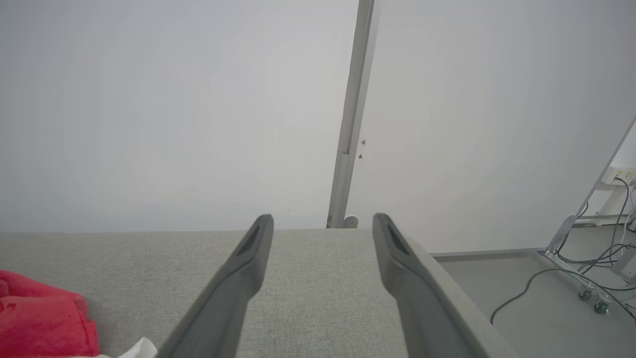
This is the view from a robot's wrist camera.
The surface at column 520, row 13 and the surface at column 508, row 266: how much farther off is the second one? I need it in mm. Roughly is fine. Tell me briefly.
By about 376 millimeters.
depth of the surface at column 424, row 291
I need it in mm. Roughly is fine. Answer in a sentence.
It's about 68 millimeters away.
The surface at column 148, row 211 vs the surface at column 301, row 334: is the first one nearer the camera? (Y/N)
N.
